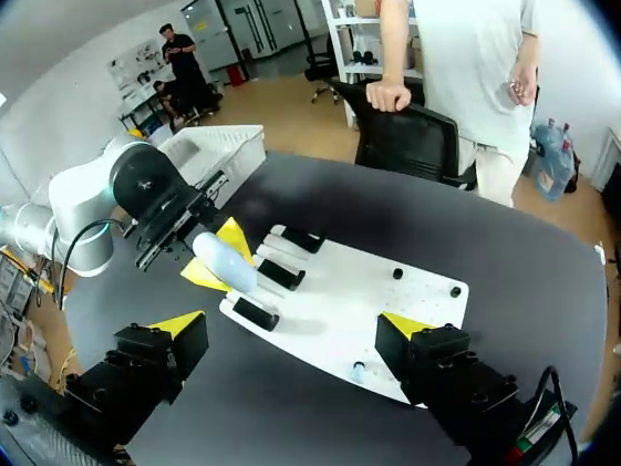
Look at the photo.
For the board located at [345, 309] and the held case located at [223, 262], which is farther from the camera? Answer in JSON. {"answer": "board"}
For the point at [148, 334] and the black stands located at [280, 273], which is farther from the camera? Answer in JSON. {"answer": "black stands located at [280, 273]"}
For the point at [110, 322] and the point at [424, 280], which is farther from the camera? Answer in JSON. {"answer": "point at [110, 322]"}
